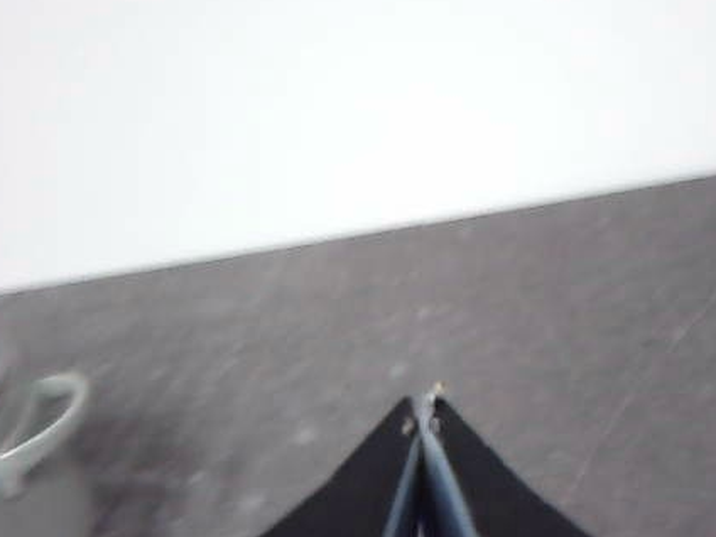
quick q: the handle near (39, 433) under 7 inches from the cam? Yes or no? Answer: No.
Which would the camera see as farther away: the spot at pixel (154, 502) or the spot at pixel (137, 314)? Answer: The spot at pixel (137, 314).
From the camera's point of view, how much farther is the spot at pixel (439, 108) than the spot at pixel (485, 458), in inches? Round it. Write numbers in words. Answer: Twenty-six inches.
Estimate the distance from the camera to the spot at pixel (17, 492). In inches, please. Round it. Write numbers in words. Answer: Fifteen inches.
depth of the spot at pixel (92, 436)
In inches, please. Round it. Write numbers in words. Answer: Twenty-three inches.
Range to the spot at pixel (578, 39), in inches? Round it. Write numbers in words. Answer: Twenty-eight inches.
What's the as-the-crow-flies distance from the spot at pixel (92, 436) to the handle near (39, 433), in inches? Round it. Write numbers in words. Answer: Seven inches.
